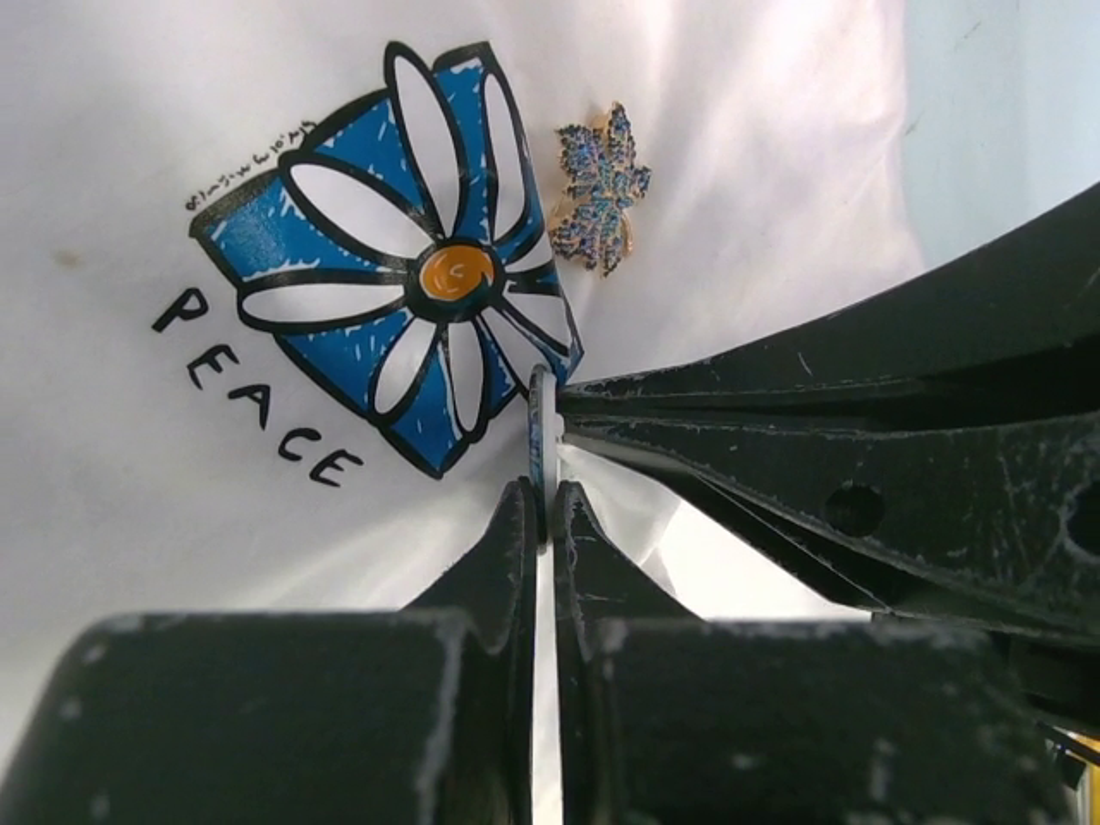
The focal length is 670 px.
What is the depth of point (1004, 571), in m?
0.074
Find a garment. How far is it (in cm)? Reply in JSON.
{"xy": [150, 497], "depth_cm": 11.7}
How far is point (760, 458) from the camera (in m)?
0.109
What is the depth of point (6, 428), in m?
0.103
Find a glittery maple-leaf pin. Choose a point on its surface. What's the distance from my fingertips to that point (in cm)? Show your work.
Where the fingertips would meet: pixel (547, 497), depth ~ 14.9 cm
Glittery maple-leaf pin: pixel (590, 224), depth ~ 16.2 cm
Ahead = object depth - fingertip depth = 16.2 - 14.9 = 1.3 cm
Right of the fingertips ~ 1.0 cm
Down from the fingertips ~ -6.4 cm
Straight-line distance = sqrt(ahead**2 + right**2 + down**2) = sqrt(1.3**2 + 1.0**2 + (-6.4)**2) = 6.6 cm
